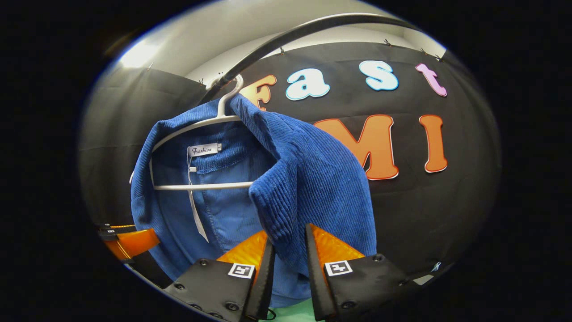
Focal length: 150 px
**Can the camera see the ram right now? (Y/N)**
N

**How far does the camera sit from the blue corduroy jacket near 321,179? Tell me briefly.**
16.5 cm.

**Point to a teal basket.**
This image doesn't seem to have a teal basket in it.

